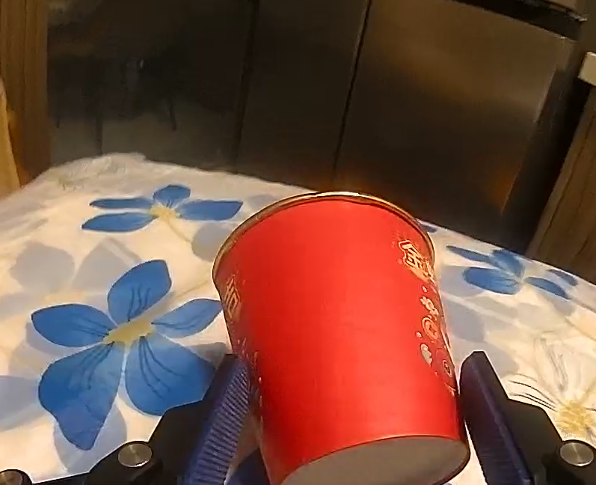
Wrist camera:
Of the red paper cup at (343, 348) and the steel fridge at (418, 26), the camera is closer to the red paper cup.
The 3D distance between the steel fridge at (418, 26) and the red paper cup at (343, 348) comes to 72 centimeters.
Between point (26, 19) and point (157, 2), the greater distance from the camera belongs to point (157, 2).
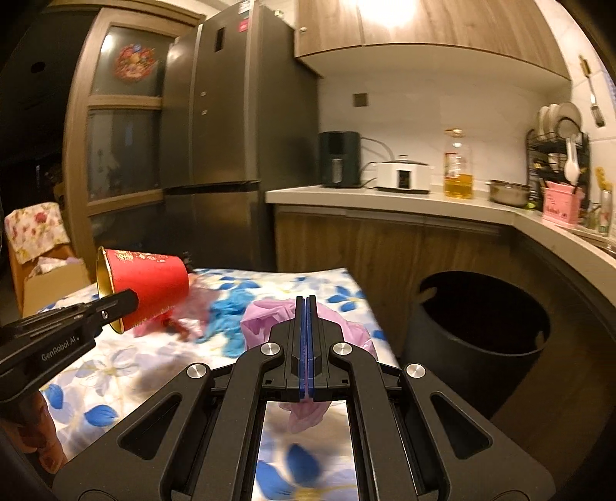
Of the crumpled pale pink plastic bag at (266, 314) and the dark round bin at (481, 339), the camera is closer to the crumpled pale pink plastic bag.
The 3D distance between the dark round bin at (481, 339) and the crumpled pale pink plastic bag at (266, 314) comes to 41 centimeters.
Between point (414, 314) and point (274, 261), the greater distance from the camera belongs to point (274, 261).
